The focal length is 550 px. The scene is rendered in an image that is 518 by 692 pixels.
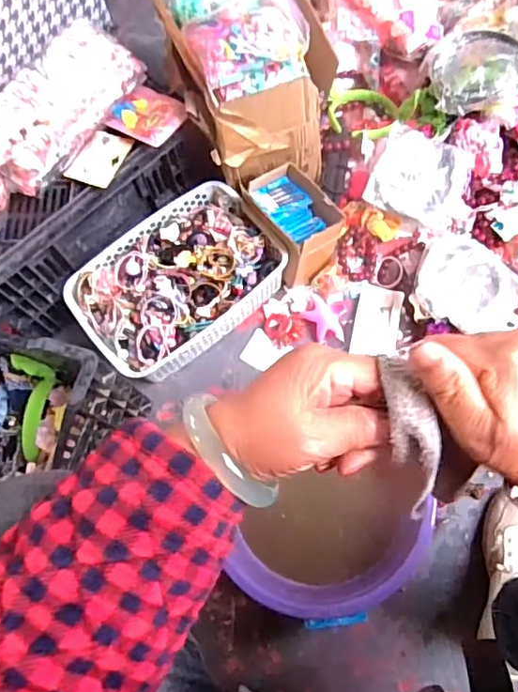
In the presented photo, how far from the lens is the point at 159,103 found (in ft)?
2.556

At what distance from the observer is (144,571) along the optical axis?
0.271m

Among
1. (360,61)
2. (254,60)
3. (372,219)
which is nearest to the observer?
(254,60)

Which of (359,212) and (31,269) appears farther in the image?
(359,212)

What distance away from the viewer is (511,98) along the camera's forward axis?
83.5cm

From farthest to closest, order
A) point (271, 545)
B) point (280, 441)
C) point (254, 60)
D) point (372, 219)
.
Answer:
1. point (271, 545)
2. point (372, 219)
3. point (254, 60)
4. point (280, 441)

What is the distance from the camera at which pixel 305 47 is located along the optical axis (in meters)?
0.708

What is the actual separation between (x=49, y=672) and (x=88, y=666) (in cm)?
1.8

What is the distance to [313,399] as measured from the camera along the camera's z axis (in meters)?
0.280

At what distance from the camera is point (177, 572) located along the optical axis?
277mm

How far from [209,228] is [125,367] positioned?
0.240m

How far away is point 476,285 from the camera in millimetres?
811

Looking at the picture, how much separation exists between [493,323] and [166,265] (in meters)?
0.496

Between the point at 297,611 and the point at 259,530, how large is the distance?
0.531 meters

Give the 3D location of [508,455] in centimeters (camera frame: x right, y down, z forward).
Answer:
(12.5, 5.5, 26.1)

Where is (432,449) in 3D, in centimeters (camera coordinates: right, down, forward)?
(8.8, 5.2, 26.8)

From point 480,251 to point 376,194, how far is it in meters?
0.187

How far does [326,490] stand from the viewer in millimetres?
1143

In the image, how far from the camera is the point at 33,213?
768mm

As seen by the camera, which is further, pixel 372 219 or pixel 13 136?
pixel 372 219

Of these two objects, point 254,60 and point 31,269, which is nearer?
point 254,60

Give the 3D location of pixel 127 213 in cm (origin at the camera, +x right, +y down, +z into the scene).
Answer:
(-19.3, -19.5, 84.3)

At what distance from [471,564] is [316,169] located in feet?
2.135
